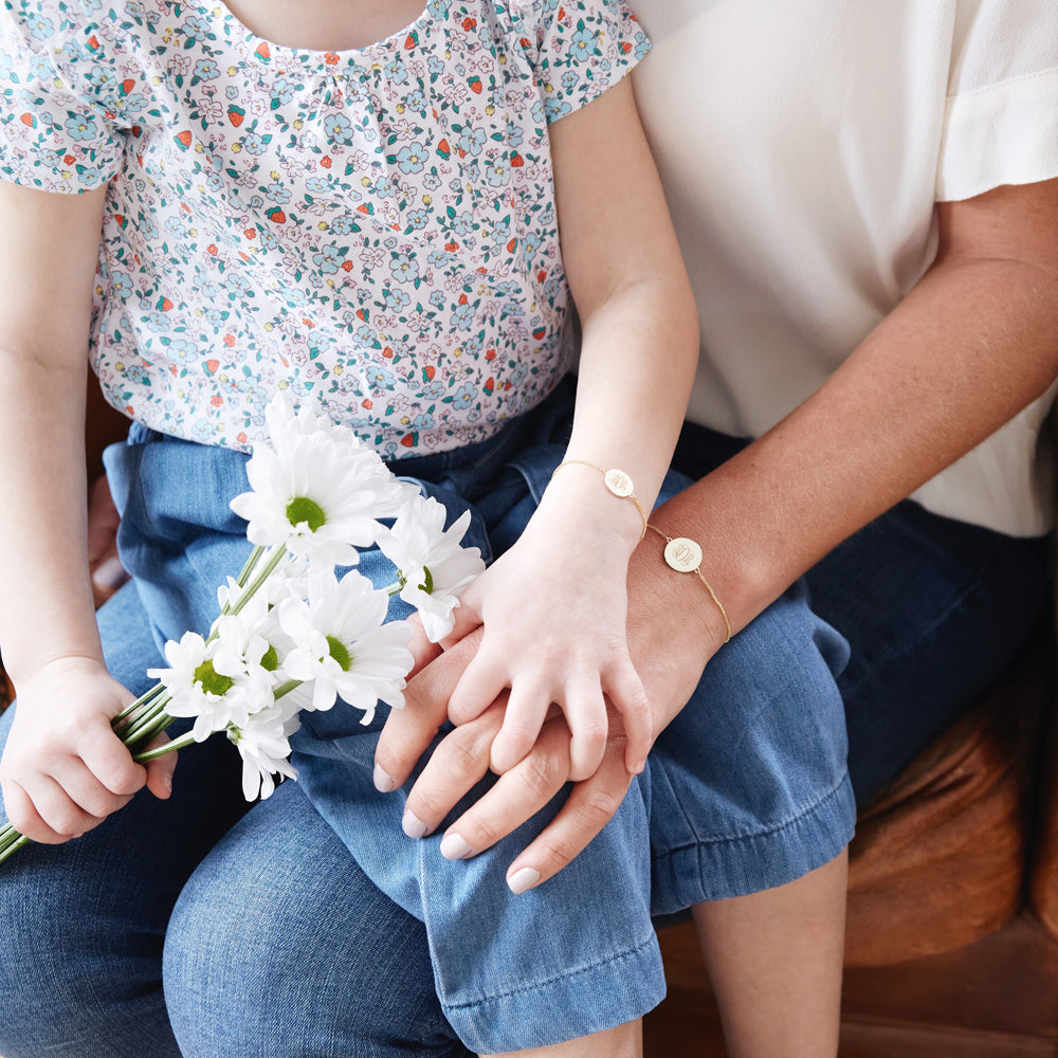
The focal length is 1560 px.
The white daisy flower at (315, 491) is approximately 6 cm in width.
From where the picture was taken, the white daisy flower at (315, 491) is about 57 cm away.
